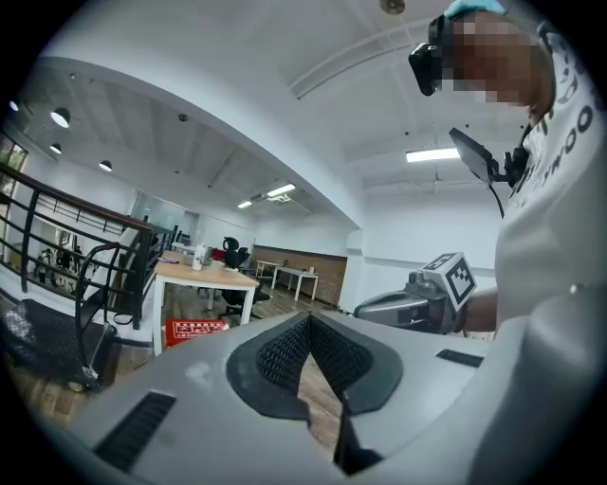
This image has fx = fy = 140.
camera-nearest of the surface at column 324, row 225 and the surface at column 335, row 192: surface at column 335, row 192
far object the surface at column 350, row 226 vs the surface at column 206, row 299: surface at column 350, row 226
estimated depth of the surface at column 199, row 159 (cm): 376
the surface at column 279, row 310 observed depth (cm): 270
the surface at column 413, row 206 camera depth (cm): 284
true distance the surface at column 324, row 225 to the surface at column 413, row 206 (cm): 252
